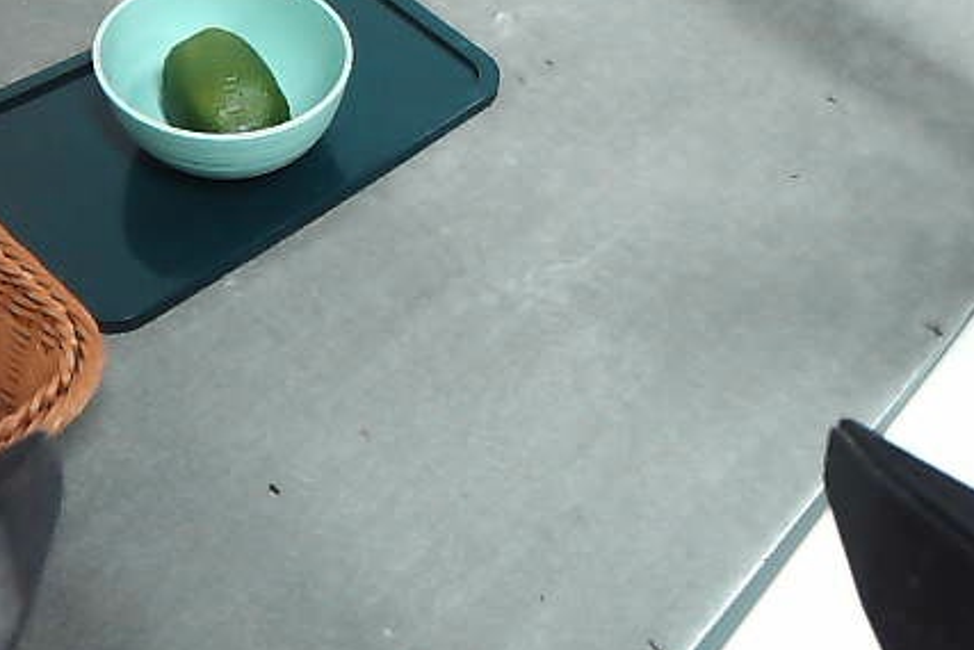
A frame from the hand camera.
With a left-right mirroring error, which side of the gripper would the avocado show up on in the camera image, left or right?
right

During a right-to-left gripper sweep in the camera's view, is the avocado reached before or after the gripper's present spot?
after

